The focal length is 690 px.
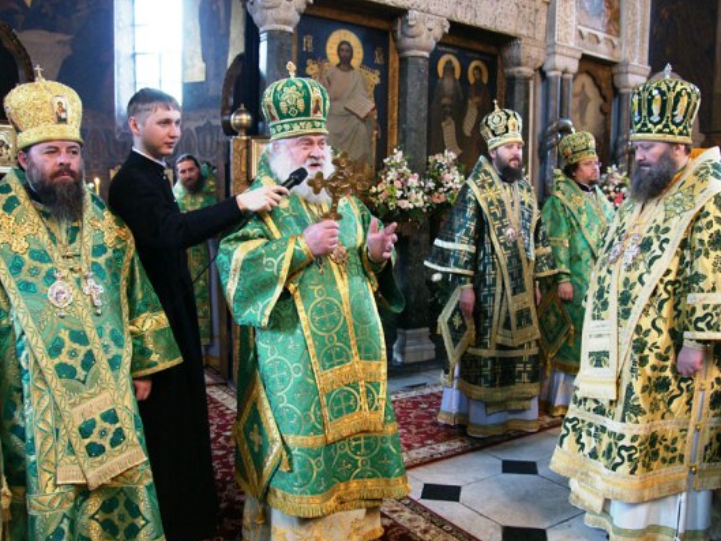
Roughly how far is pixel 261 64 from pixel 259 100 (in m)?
0.32

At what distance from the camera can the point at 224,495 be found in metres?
4.01

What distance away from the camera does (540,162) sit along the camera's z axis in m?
9.27

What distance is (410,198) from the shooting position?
6.94m

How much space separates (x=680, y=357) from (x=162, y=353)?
2.30 meters

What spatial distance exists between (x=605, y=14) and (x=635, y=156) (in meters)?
7.71

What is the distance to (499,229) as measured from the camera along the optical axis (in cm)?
493

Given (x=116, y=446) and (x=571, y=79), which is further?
(x=571, y=79)

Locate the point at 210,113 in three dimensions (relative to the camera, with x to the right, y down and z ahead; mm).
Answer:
(-2030, -2123, 9387)

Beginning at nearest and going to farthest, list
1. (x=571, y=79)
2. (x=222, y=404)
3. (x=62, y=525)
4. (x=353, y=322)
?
1. (x=62, y=525)
2. (x=353, y=322)
3. (x=222, y=404)
4. (x=571, y=79)

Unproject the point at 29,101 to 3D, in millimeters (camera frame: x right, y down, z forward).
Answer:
(-1243, -635, 2606)

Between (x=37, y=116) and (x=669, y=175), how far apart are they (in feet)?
9.13

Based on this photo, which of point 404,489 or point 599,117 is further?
point 599,117

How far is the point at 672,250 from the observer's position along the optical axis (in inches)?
124

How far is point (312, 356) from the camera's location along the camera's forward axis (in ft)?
9.51

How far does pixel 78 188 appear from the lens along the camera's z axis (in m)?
2.70

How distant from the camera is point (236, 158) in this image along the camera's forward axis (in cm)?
589

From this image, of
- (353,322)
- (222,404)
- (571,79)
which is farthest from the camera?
(571,79)

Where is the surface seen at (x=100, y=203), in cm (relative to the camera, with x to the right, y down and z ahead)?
(-110, -28, 293)

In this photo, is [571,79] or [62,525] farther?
[571,79]

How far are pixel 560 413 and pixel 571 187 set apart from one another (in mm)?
1863

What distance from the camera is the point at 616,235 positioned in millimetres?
3511

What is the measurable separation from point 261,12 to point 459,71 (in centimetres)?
299
